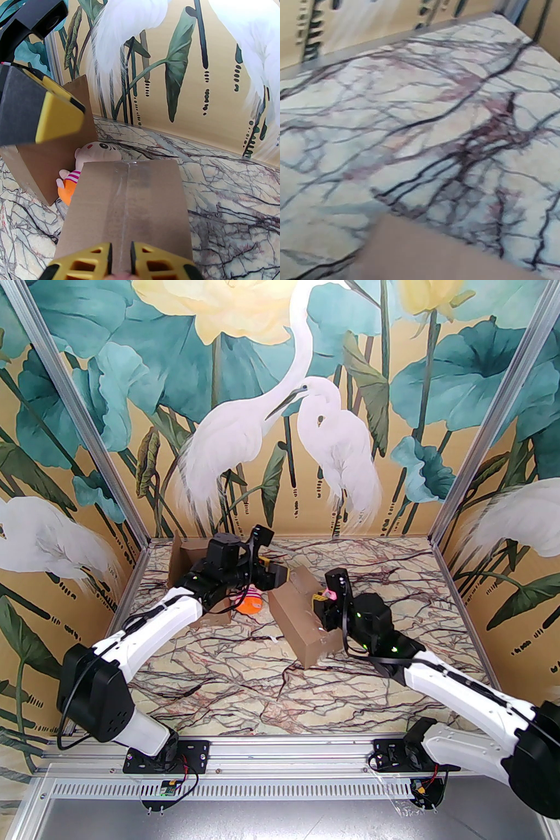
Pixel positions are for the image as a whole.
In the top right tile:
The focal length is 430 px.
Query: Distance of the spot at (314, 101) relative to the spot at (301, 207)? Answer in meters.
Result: 0.142 meters
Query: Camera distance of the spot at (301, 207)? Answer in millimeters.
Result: 391 millimeters
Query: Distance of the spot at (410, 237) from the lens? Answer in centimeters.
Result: 21.3 centimeters
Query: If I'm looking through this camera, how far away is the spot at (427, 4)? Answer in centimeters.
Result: 63.9 centimeters
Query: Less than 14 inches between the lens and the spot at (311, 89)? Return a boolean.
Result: false
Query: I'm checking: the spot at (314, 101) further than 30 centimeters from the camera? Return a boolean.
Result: true
